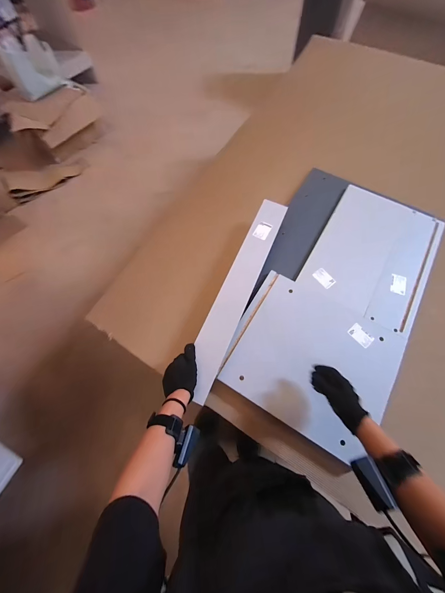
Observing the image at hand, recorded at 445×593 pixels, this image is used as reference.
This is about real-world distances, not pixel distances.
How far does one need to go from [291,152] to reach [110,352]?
1.76m

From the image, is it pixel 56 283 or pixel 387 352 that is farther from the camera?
pixel 56 283

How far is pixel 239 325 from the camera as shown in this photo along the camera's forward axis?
0.64m

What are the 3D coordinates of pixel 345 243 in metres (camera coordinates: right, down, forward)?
(0.393, -0.167, 0.744)

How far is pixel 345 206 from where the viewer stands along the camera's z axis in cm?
81.5

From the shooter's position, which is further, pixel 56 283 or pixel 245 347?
pixel 56 283

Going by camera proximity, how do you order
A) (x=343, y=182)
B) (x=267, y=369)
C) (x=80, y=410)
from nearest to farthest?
(x=267, y=369) < (x=343, y=182) < (x=80, y=410)

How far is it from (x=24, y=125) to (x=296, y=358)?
9.189 feet

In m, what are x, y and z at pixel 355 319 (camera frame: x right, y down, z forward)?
(0.366, 0.063, 0.645)

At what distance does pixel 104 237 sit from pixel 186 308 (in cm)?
166.8

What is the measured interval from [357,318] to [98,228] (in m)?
2.15

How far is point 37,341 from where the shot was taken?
1655mm

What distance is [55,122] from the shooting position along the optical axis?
2.07m

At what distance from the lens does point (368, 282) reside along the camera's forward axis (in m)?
0.69

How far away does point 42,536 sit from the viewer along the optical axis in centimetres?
138.1

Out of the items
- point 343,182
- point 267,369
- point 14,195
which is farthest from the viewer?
point 14,195

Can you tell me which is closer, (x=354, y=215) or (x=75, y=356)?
(x=354, y=215)

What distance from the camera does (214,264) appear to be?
81.5 centimetres

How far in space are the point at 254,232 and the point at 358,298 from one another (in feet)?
1.17

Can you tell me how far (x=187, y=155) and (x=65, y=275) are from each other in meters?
1.54

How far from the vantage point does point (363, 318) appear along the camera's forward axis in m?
0.64

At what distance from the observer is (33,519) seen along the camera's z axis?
4.529ft

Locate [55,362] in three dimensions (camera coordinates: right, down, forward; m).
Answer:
(-1.159, 0.460, 1.698)
